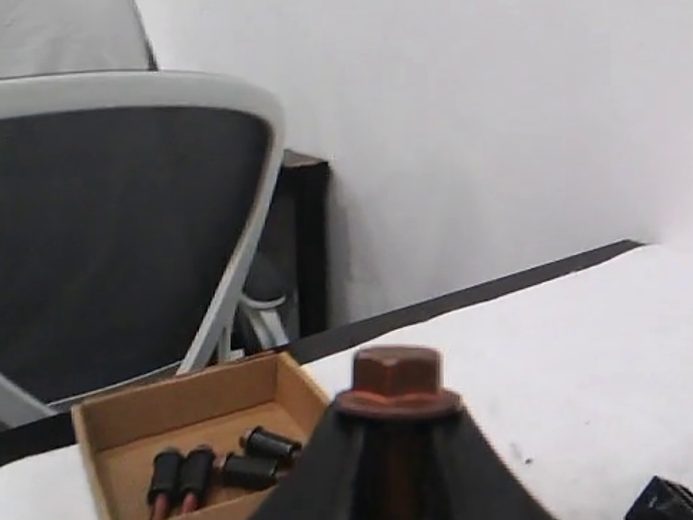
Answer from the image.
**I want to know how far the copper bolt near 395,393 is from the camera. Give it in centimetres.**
Estimated at 11.0cm.

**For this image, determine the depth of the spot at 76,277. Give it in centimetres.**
Estimated at 74.1cm.

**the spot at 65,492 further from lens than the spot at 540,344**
No

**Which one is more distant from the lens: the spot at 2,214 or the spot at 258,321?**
The spot at 258,321 is the farther one.

